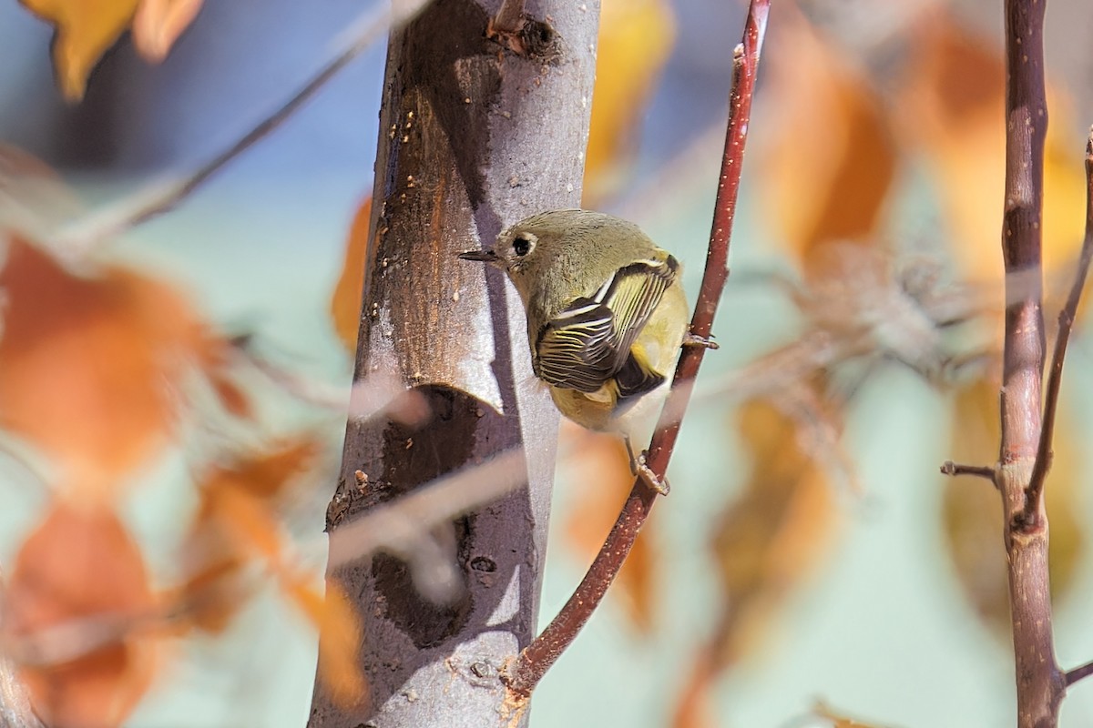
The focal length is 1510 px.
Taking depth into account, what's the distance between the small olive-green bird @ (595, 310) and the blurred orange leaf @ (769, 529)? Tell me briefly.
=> Approximately 0.116 m.
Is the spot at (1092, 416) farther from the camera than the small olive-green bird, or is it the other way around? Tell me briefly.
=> The farther one is the spot at (1092, 416).
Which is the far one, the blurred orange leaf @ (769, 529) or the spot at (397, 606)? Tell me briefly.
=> The blurred orange leaf @ (769, 529), it's more distant.
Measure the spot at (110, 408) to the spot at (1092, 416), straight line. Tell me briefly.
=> 0.300 m or so.
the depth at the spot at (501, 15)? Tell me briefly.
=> Roughly 0.349 m.
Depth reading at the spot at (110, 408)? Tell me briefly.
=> It's 0.369 m away.
